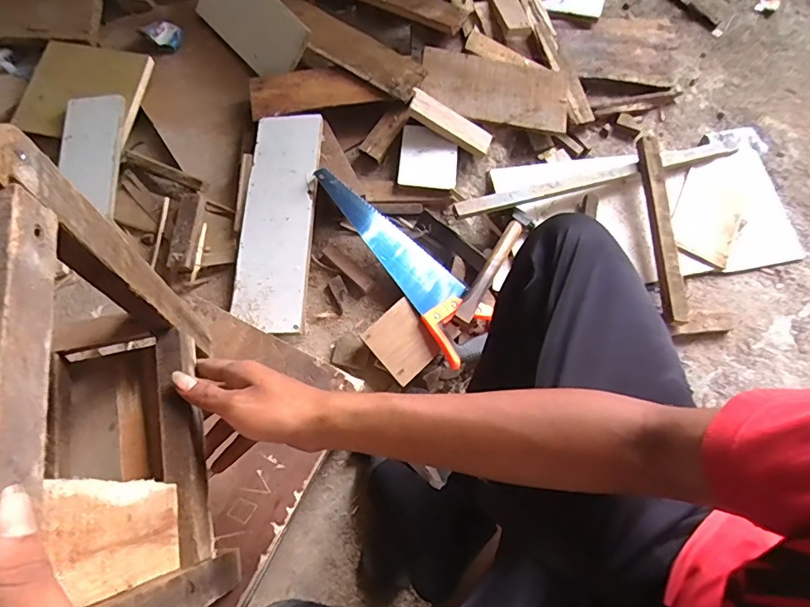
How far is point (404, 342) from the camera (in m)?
0.753
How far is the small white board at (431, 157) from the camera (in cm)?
87.4
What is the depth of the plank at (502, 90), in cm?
91.5
